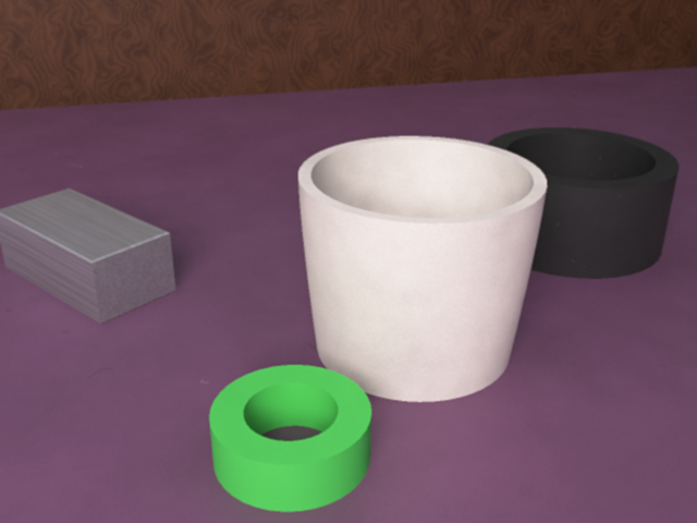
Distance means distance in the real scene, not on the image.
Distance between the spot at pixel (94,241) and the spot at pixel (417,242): 6.5 inches
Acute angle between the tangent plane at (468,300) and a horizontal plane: 85 degrees
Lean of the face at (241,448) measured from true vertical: 89 degrees
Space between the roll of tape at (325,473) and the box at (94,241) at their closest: 3.8 inches
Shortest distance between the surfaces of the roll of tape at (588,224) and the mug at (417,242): 0.8 inches
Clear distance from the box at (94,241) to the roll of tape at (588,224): 6.5 inches
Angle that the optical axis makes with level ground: 27 degrees
